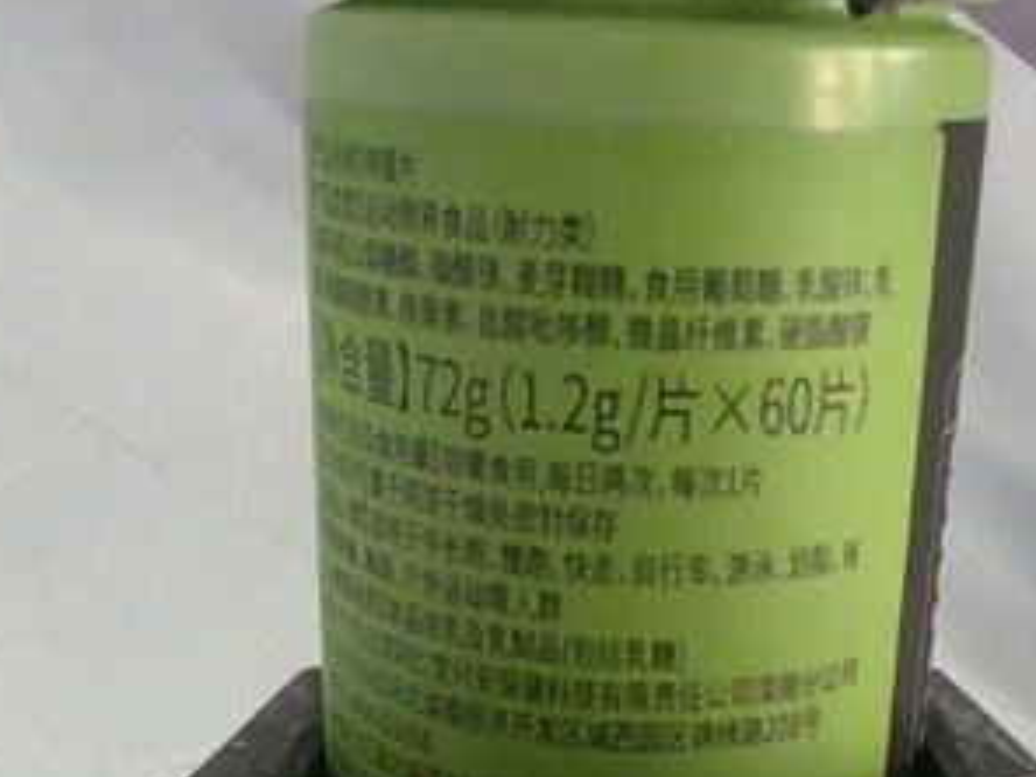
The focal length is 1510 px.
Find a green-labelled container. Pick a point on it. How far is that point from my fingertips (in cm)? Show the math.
Where the fingertips would meet: at (642, 713), depth ~ 14.9 cm
Green-labelled container: at (642, 159), depth ~ 8.9 cm
Forward = object depth - fingertip depth = 8.9 - 14.9 = -6.0 cm
Right of the fingertips ~ 0.1 cm
Down from the fingertips ~ -4.0 cm
Distance = sqrt(forward**2 + right**2 + down**2) = sqrt((-6.0)**2 + 0.1**2 + (-4.0)**2) = 7.2 cm
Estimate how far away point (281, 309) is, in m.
0.44
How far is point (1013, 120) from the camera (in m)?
0.65
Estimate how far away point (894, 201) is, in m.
0.10
